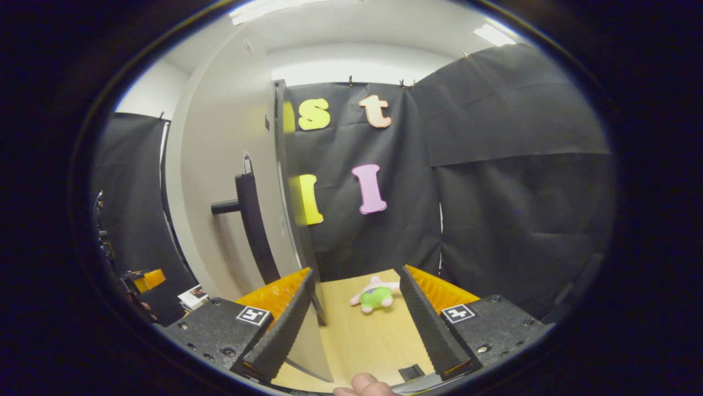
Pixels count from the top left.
Say the depth of the surface at (341, 83). Use a full sentence.
The estimated depth of the surface at (341, 83) from the camera is 85.5cm.
Say the depth of the surface at (472, 87). Use a full sentence.
The estimated depth of the surface at (472, 87) from the camera is 50.0cm.
Say the depth of the surface at (356, 157). Use a full sentence.
The estimated depth of the surface at (356, 157) from the camera is 89.6cm.
Say the depth of the surface at (327, 166). Use a full sentence.
The estimated depth of the surface at (327, 166) from the camera is 89.2cm.
Say the depth of the surface at (350, 331). Use a full sentence.
The estimated depth of the surface at (350, 331) from the camera is 47.9cm.
Say the depth of the surface at (411, 148). Use a full sentence.
The estimated depth of the surface at (411, 148) from the camera is 89.1cm.
please estimate depth for the surface at (500, 223)
Tell me briefly.
The scene depth at the surface at (500, 223) is 57.2cm.
Not the pixel distance, the real one: how far is the surface at (327, 166) from the surface at (500, 223)? Use a full sentence.
The distance of the surface at (327, 166) from the surface at (500, 223) is about 90.2cm.
